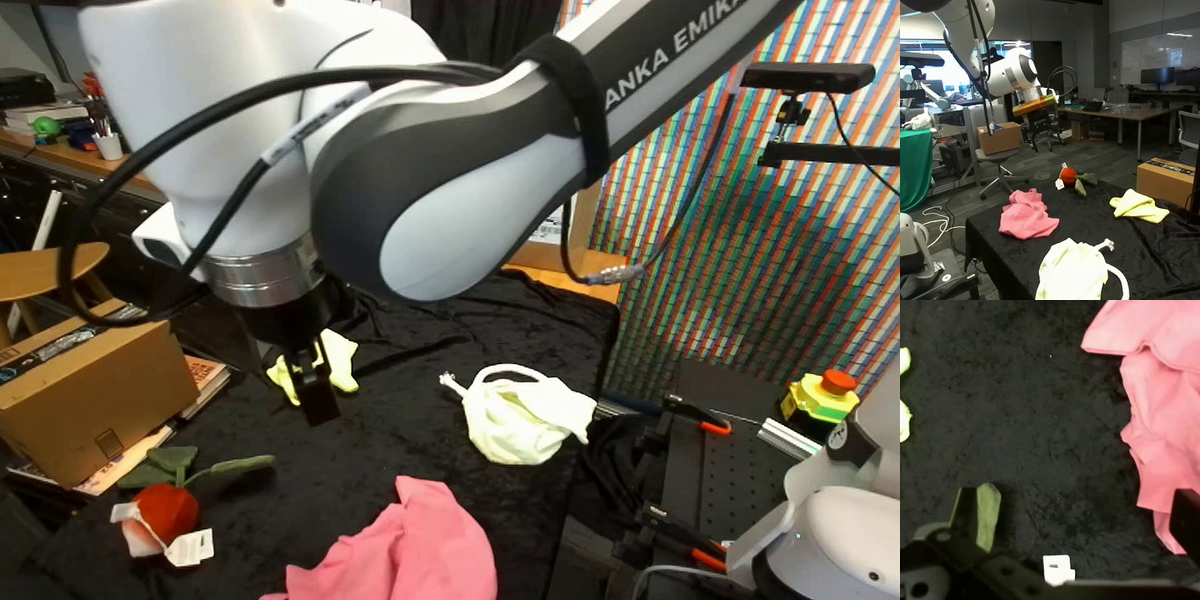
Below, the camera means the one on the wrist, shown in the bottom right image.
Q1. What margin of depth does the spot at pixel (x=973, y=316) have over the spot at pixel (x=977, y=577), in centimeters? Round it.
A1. 32cm

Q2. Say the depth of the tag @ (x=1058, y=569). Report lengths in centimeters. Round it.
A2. 44cm

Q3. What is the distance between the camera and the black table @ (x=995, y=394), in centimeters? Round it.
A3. 42cm

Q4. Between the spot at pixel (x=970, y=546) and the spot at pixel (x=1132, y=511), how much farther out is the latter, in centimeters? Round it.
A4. 32cm

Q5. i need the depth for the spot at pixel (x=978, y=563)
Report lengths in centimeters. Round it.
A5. 9cm

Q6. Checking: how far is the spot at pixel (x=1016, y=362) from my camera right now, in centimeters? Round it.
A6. 41cm

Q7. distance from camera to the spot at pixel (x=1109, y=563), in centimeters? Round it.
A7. 44cm

